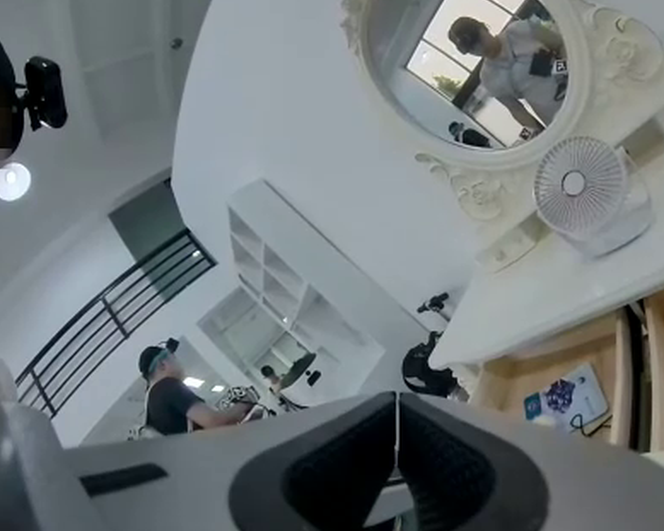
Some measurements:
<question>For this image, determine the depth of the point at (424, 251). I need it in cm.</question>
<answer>97.1 centimetres</answer>
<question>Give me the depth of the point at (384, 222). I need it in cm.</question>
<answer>103.6 centimetres</answer>
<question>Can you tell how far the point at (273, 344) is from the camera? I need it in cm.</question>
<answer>393.9 centimetres</answer>
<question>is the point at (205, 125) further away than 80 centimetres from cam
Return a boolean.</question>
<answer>True</answer>
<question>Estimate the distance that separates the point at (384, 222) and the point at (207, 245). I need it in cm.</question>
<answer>322.7 centimetres</answer>
